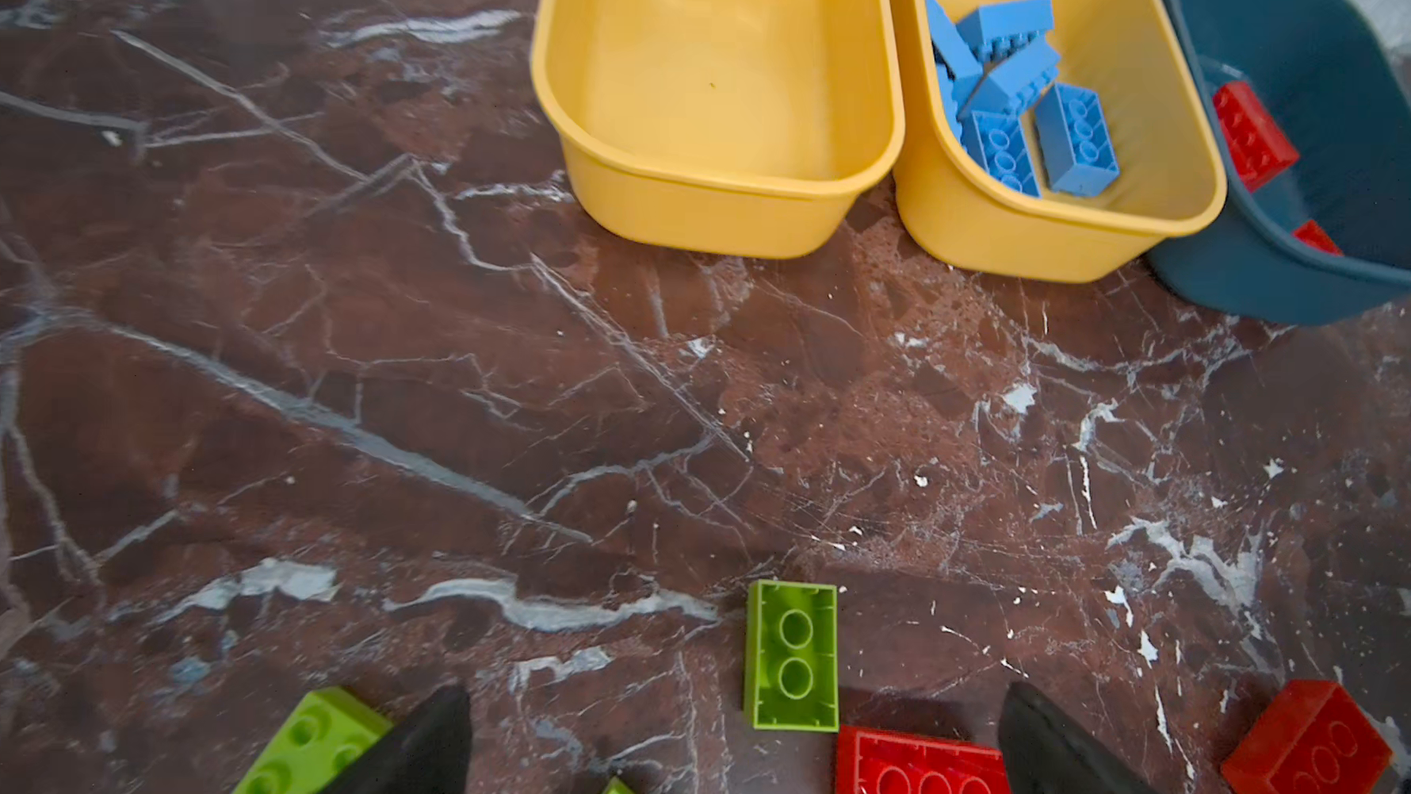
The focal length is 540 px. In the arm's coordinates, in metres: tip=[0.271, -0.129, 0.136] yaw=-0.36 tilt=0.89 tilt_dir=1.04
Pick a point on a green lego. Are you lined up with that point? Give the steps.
Green lego: at (791, 653)
Spot straight below the gripper: (664, 689)
Offset right in the image: about 0.047 m
Offset up in the image: about 0.011 m
Image right, in the arm's axes = (cos(yaw), sin(yaw)) = (cos(-0.36), sin(-0.36)) = (0.936, -0.352)
Image up, in the arm's axes = (-sin(yaw), cos(yaw)) = (0.352, 0.936)
Move = offset right * image right + offset up * image up = 0.047 * (0.936, -0.352) + 0.011 * (0.352, 0.936) = (0.048, -0.006) m
Goal = tip + move = (0.271, -0.129) + (0.048, -0.006) = (0.319, -0.135) m
Distance to move = sqrt(0.048^2 + (-0.006)^2) = 0.048 m
Lined up (within 0.02 m)? 0.048 >= 0.02, so no
